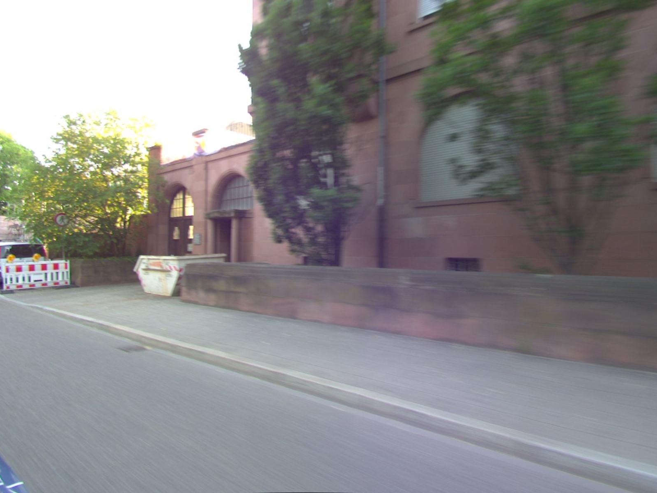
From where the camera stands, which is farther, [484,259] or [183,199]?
[183,199]

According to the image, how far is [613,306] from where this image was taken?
207 inches

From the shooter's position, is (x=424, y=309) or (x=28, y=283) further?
(x=28, y=283)

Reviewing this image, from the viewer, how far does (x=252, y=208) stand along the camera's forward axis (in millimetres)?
14879

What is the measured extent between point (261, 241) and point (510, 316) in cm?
911

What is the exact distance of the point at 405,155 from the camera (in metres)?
10.4

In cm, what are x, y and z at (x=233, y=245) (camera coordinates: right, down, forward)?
(-335, -5, 1432)

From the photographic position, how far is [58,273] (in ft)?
51.3

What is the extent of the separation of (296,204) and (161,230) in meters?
12.5

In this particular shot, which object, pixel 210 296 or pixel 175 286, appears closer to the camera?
pixel 210 296

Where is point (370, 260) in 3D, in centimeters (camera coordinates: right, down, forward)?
(110, 36, 1091)

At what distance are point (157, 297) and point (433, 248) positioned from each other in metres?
8.75

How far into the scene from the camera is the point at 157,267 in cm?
1285

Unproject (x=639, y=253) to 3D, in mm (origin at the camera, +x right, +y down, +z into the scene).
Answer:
(5423, 115, 7473)

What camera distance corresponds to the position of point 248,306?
957cm

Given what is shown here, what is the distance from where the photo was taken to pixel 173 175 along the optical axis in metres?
17.8

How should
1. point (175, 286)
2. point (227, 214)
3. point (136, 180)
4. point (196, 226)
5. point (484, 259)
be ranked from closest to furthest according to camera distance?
point (484, 259) < point (175, 286) < point (227, 214) < point (196, 226) < point (136, 180)

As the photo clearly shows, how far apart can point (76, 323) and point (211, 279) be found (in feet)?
10.6

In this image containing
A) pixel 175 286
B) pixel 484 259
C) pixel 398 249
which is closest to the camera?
pixel 484 259

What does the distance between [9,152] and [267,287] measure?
54.1 metres

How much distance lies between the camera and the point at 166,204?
59.8 ft

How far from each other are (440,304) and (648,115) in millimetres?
3505

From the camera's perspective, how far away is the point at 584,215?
25.7ft
